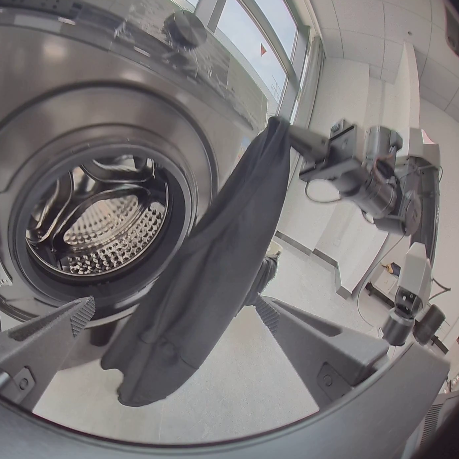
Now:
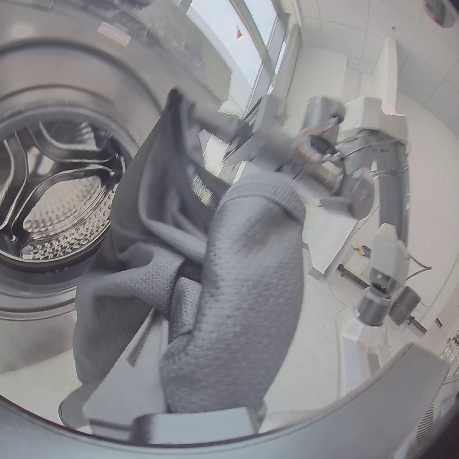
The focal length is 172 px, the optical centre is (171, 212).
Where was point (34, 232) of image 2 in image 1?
[73, 245]
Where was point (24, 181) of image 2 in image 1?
[68, 198]
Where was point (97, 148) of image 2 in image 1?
[136, 169]
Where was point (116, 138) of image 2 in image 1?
[167, 169]
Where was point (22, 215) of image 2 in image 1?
[64, 228]
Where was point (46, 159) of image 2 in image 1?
[89, 178]
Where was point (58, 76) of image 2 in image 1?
[120, 115]
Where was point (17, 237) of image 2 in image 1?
[56, 249]
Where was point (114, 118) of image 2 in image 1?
[167, 153]
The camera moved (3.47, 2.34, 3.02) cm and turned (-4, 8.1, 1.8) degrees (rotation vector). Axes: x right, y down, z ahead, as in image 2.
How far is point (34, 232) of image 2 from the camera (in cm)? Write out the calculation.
Match in image 1: (73, 245)
Lens distortion: too large to triangulate
Depth ≈ 45.4 cm
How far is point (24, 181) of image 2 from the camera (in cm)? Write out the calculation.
Match in image 1: (68, 198)
Lens distortion: too large to triangulate
Depth ≈ 36.3 cm
